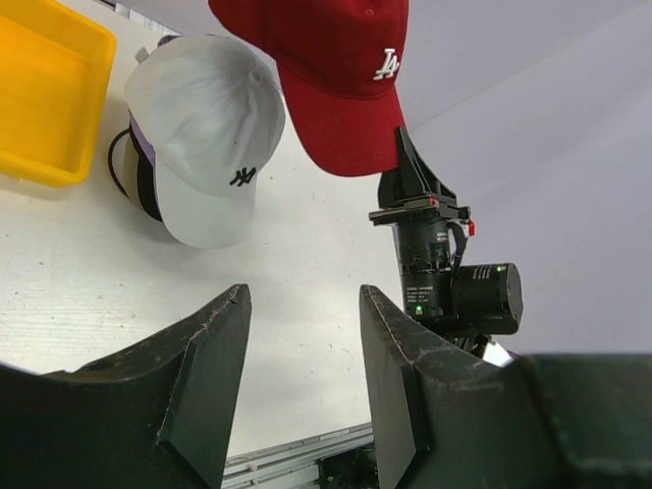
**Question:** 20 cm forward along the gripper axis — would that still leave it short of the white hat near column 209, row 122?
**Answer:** yes

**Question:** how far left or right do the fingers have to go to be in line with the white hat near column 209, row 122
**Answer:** 11.4 cm to the left

